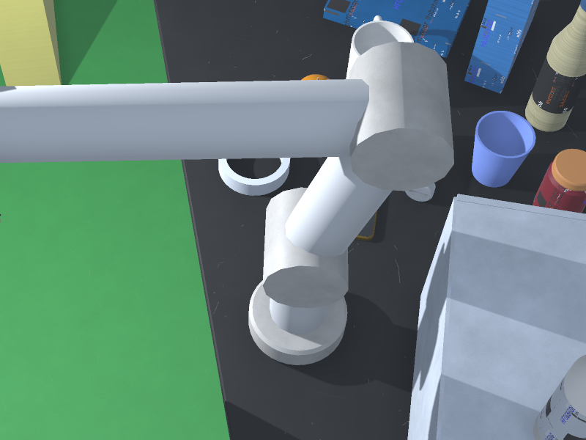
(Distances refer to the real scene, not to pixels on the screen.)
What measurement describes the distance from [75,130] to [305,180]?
0.52m

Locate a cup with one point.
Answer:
[502, 141]

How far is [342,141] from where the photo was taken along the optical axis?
850 mm

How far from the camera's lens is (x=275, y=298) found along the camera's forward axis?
1.05m

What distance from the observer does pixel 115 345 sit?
2038 millimetres

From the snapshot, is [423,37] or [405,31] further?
[423,37]

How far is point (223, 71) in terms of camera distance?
1421 millimetres

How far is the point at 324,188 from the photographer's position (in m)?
0.94

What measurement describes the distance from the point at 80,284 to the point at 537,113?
112.2cm

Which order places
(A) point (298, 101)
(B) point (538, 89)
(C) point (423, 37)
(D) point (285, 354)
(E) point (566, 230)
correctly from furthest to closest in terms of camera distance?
1. (C) point (423, 37)
2. (B) point (538, 89)
3. (D) point (285, 354)
4. (E) point (566, 230)
5. (A) point (298, 101)

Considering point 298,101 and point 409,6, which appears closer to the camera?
point 298,101

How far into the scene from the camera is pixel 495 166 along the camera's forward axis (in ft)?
4.21

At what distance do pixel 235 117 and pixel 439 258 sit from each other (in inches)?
14.13

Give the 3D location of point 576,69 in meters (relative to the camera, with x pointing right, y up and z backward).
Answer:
(0.369, 0.196, -1.285)

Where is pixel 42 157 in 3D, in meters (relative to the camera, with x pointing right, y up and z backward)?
(-0.220, 0.055, -0.868)

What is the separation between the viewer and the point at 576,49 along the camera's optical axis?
49.85 inches

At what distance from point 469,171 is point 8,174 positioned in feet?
4.19

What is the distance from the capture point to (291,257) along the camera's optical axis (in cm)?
100.7
